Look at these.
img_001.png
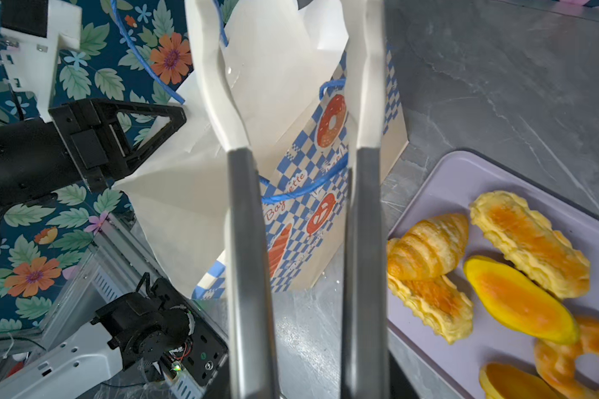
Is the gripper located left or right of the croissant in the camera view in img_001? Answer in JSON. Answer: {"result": "left"}
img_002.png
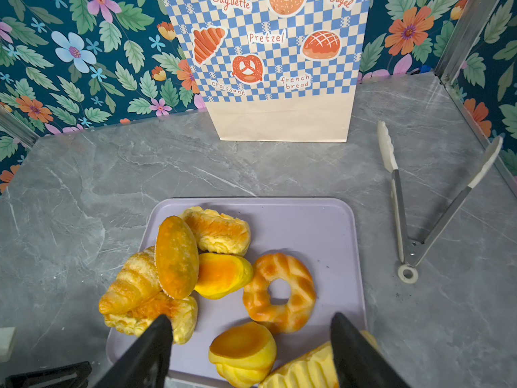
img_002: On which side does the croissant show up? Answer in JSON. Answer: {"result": "left"}
